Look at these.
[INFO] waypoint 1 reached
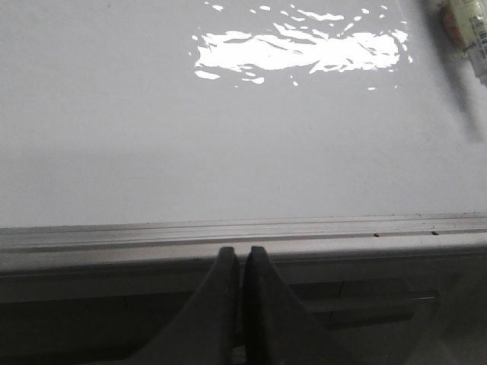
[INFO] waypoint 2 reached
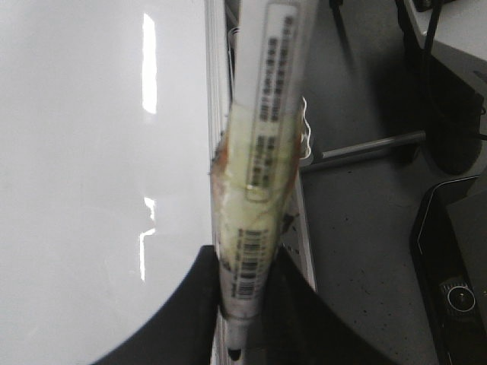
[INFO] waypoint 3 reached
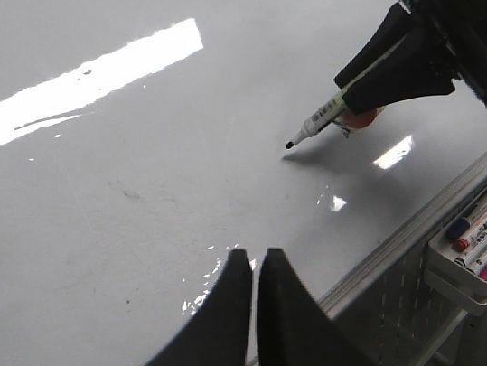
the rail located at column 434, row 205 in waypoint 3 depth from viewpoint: 41.5 cm
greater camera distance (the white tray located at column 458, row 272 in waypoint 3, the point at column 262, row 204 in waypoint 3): The white tray located at column 458, row 272 in waypoint 3
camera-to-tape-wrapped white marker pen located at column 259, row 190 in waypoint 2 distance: 8.2 cm
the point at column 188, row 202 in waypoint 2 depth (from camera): 26.4 cm
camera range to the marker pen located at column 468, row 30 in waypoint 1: 21.4 cm
